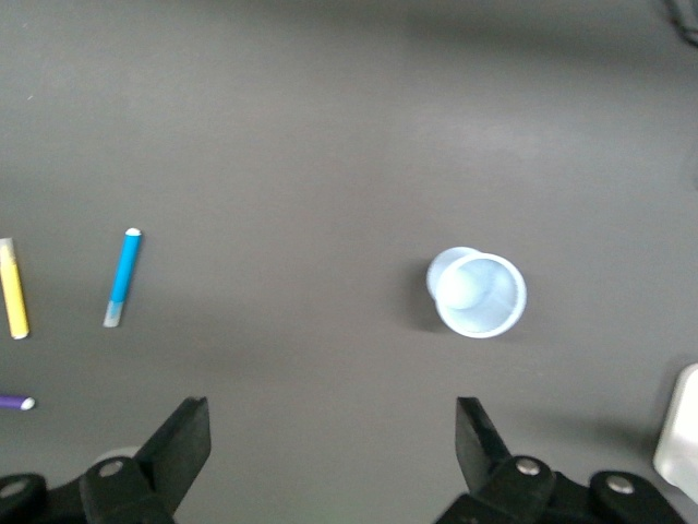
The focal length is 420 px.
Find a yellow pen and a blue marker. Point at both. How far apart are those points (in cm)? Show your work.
Yellow pen: at (8, 264), depth ~ 54.1 cm
Blue marker: at (132, 239), depth ~ 53.2 cm
Difference across the image ~ 17.0 cm
Depth difference = 54.1 - 53.2 = 0.9 cm
Straight-line distance = sqrt(difference across the image**2 + depth difference**2) = sqrt(17.0**2 + 0.9**2) = 17.0 cm
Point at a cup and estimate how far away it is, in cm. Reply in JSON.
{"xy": [476, 288], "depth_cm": 52.9}
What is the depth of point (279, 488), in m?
0.595
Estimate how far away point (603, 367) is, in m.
0.547
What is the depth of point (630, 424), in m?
0.560
